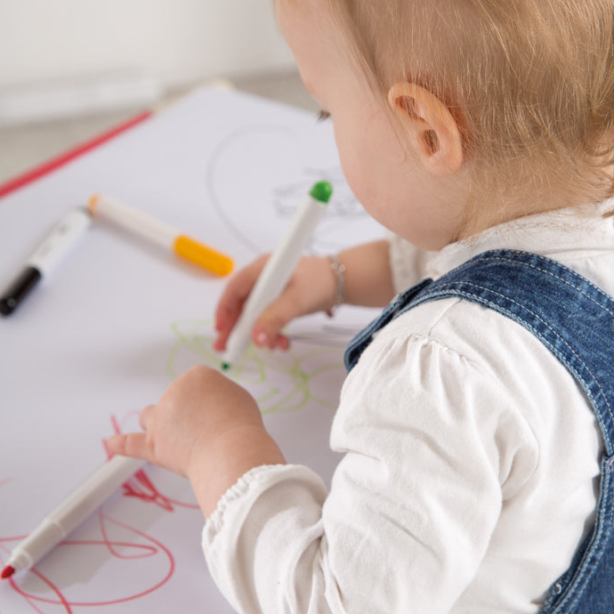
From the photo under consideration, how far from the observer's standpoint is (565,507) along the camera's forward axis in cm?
38

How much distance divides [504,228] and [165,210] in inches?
15.6

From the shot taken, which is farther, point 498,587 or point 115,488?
point 115,488

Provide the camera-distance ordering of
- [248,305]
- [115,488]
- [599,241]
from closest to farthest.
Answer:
[599,241], [115,488], [248,305]

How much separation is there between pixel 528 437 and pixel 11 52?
1.53 metres

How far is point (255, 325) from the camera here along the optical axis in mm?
580

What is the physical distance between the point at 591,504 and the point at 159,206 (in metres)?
0.48

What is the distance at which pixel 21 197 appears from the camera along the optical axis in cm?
73

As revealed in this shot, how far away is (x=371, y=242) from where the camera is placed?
0.65 meters

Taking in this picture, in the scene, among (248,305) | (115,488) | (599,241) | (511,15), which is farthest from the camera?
(248,305)

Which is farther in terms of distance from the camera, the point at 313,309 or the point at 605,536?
the point at 313,309

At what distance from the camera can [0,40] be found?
61.5 inches

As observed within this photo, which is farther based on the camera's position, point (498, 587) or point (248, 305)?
point (248, 305)

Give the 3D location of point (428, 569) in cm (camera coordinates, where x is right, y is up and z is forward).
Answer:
(5, -12, 34)

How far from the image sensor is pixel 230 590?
398 mm

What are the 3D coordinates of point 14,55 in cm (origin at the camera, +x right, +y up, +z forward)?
(-60, 52, 159)

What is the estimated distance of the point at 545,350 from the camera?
368 millimetres

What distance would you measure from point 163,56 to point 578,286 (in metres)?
1.52

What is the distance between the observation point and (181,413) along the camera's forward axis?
0.47 meters

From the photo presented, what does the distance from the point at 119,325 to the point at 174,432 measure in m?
0.16

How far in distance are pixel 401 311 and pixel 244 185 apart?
1.18ft

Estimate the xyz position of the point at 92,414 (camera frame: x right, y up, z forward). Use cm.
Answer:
(-15, -7, 52)

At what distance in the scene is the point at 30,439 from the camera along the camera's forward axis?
1.65 ft
